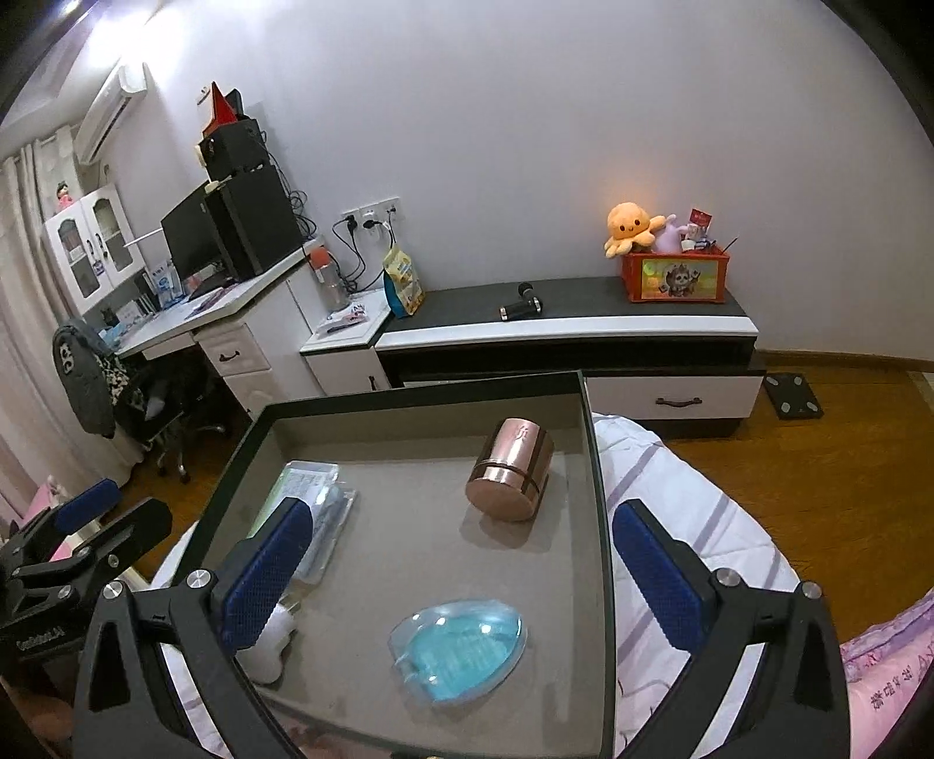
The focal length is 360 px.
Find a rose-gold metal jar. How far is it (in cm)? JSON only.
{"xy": [507, 480], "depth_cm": 20.0}
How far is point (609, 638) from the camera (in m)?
0.118
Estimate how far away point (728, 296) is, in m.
0.879
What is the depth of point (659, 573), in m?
0.073
